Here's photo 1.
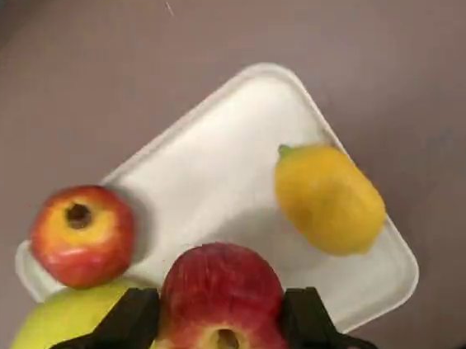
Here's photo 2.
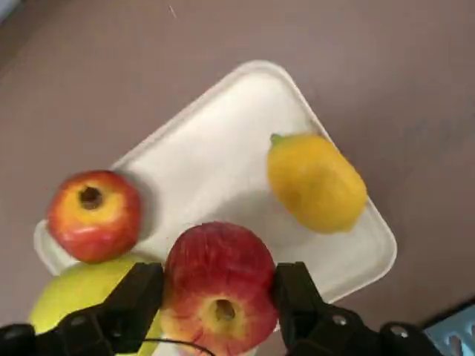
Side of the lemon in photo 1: right.
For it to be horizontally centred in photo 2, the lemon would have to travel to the left.
